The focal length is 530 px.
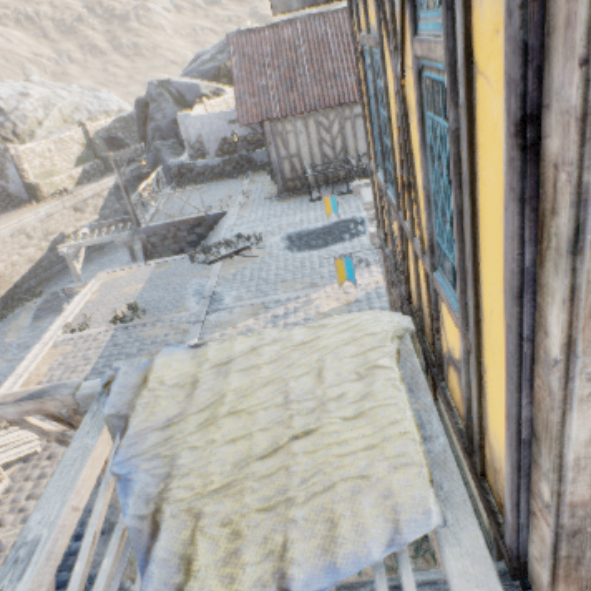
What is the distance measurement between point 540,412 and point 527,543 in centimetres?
90

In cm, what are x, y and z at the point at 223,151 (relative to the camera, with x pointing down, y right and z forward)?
(-724, -368, 2827)

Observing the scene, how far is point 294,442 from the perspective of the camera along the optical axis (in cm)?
374

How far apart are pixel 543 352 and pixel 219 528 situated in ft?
7.34

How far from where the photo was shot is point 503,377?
239 cm

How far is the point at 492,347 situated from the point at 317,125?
1995 centimetres

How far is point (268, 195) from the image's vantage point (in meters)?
23.1

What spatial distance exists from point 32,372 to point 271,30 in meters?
16.7

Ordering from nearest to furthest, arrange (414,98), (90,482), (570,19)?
(570,19) < (414,98) < (90,482)

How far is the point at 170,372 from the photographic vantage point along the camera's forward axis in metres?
5.01

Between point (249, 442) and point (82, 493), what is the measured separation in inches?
54.6

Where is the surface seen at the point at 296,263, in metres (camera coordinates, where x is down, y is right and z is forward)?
(-0.87, 0.04, 15.45)

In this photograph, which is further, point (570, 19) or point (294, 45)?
point (294, 45)

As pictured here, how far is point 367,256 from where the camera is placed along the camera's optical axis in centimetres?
1481

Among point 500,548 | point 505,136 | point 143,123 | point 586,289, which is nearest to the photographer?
point 586,289

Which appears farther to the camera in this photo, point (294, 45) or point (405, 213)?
point (294, 45)

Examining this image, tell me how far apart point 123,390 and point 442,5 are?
13.2ft

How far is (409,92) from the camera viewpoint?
3.65 meters

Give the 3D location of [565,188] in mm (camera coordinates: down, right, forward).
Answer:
(-306, 789, 1577)

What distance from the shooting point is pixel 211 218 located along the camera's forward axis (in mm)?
22292

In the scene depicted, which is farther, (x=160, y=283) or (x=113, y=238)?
(x=113, y=238)

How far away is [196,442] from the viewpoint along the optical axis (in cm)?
397

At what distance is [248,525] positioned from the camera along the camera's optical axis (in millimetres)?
3147
